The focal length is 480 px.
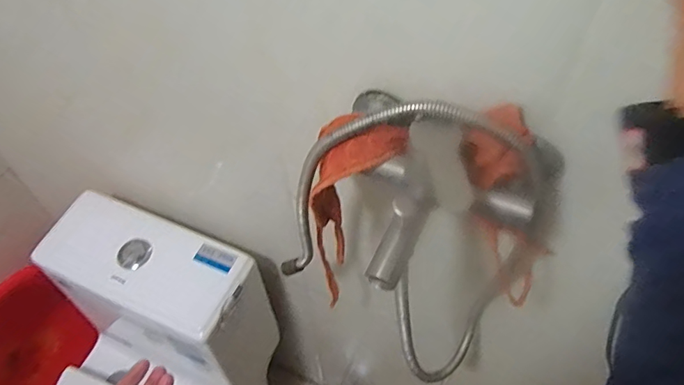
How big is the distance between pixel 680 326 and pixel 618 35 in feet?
0.720

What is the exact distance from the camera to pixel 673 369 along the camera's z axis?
0.244 m

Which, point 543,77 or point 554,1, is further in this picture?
point 543,77

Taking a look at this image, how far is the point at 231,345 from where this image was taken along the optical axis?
3.448 ft

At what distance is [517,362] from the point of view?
1.277m

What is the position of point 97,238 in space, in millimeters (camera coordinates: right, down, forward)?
(-451, 84, 882)

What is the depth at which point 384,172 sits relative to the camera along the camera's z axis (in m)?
0.449

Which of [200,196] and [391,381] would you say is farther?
[391,381]

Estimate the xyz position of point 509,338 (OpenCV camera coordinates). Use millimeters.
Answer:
(454, 396, 1294)

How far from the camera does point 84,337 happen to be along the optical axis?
1282 millimetres

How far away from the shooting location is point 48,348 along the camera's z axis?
1.241m

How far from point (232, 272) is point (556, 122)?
1.879 ft

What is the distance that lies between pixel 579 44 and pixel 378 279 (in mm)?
245

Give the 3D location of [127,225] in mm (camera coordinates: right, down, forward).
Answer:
(-400, 62, 890)

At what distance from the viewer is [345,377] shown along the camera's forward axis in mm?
1381

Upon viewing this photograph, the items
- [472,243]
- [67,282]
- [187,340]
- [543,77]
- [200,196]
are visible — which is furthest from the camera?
[200,196]

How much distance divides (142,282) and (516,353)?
38.26 inches

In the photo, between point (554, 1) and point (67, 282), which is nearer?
point (554, 1)

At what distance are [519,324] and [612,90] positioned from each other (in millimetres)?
1037

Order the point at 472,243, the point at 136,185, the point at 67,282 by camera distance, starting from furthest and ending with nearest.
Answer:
the point at 136,185, the point at 67,282, the point at 472,243

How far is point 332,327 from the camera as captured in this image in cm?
135.6

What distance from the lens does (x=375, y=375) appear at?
4.534 feet

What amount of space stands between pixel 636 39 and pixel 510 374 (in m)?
1.127
